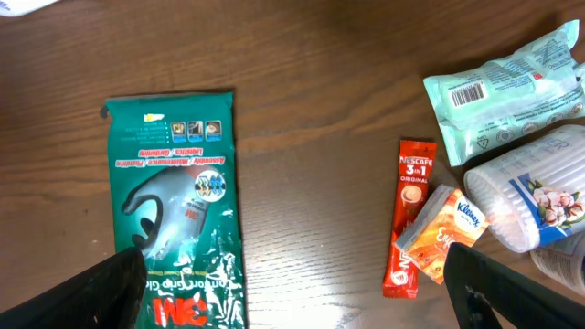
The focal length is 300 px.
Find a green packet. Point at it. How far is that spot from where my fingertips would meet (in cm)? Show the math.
Where the fingertips would meet: at (289, 272), depth ≈ 9.5 cm
Green packet: at (498, 100), depth ≈ 25.3 cm
Forward = object depth - fingertip depth = 25.3 - 9.5 = 15.8 cm
Right of the fingertips ≈ 18.0 cm
Down from the fingertips ≈ -8.8 cm
Total distance = √(forward² + right² + down²) = √(15.8² + 18.0² + (-8.8)²) = 25.5 cm
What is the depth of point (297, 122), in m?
0.300
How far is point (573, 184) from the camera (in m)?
0.208
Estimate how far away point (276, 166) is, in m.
0.305
